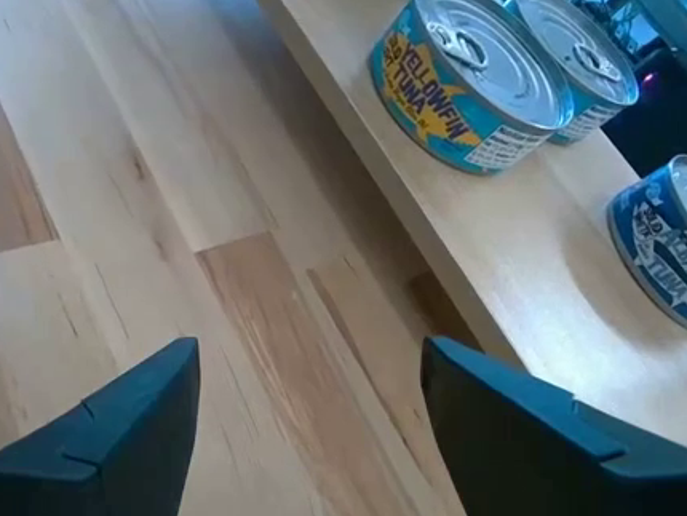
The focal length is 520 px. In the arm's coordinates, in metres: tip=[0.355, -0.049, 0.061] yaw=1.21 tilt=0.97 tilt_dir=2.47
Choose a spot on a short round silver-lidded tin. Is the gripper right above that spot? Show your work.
Short round silver-lidded tin: pixel (566, 31)
Where the gripper would land: (208, 436)
Offset right in the picture ≈ 0.166 m
Offset up in the picture ≈ 0.214 m
Picture right, in the arm's axes = (cos(yaw), sin(yaw)) = (cos(1.21), sin(1.21)) = (0.353, 0.936)
Picture up, in the arm's axes = (-sin(yaw), cos(yaw)) = (-0.936, 0.353)
Move = offset right * picture right + offset up * picture up = 0.166 * (0.353, 0.936) + 0.214 * (-0.936, 0.353) = (-0.142, 0.231) m
New position = tip + move = (0.355, -0.049) + (-0.142, 0.231) = (0.213, 0.182) m
Distance to move = sqrt((-0.142)^2 + 0.231^2) = 0.271 m
Lined up (within 0.02 m)? 0.271 >= 0.02, so no
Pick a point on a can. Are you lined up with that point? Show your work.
Can: pixel (470, 82)
Where the gripper would land: (208, 436)
Offset right in the picture ≈ 0.070 m
Offset up in the picture ≈ 0.120 m
Picture right, in the arm's axes = (cos(yaw), sin(yaw)) = (cos(1.21), sin(1.21)) = (0.353, 0.936)
Picture up, in the arm's axes = (-sin(yaw), cos(yaw)) = (-0.936, 0.353)
Move = offset right * picture right + offset up * picture up = 0.070 * (0.353, 0.936) + 0.120 * (-0.936, 0.353) = (-0.088, 0.108) m
New position = tip + move = (0.355, -0.049) + (-0.088, 0.108) = (0.267, 0.059) m
Distance to move = sqrt((-0.088)^2 + 0.108^2) = 0.139 m
Lined up (within 0.02 m)? 0.139 >= 0.02, so no
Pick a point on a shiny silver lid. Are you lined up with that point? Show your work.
Shiny silver lid: pixel (491, 58)
Where the gripper would land: (208, 436)
Offset right in the picture ≈ 0.090 m
Offset up in the picture ≈ 0.147 m
Picture right, in the arm's axes = (cos(yaw), sin(yaw)) = (cos(1.21), sin(1.21)) = (0.353, 0.936)
Picture up, in the arm's axes = (-sin(yaw), cos(yaw)) = (-0.936, 0.353)
Move = offset right * picture right + offset up * picture up = 0.090 * (0.353, 0.936) + 0.147 * (-0.936, 0.353) = (-0.106, 0.136) m
New position = tip + move = (0.355, -0.049) + (-0.106, 0.136) = (0.249, 0.087) m
Distance to move = sqrt((-0.106)^2 + 0.136^2) = 0.172 m
Lined up (within 0.02 m)? 0.172 >= 0.02, so no
